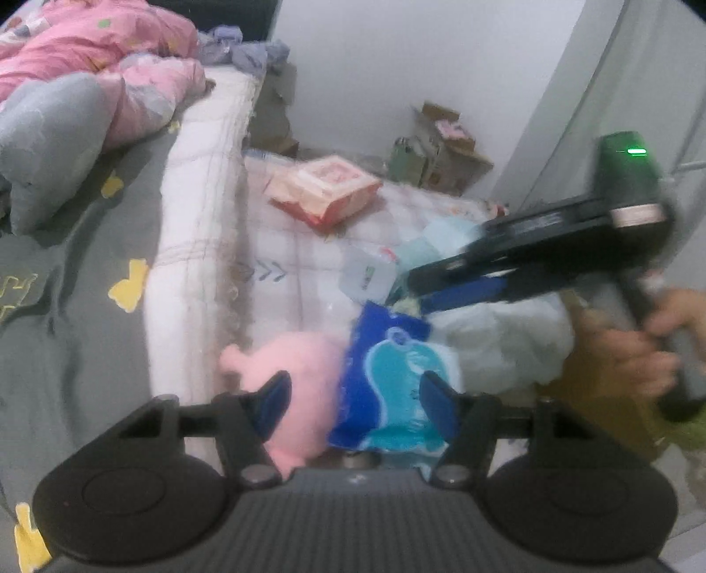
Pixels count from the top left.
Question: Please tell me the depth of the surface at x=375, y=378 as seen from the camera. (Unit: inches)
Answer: 8.3

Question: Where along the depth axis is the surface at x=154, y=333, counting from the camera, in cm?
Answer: 21.3

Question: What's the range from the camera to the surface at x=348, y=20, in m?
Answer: 1.307

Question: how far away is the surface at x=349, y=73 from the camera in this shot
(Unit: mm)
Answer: 1557

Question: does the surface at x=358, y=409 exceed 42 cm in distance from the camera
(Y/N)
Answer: N.

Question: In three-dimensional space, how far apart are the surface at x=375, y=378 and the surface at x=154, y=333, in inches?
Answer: 6.6

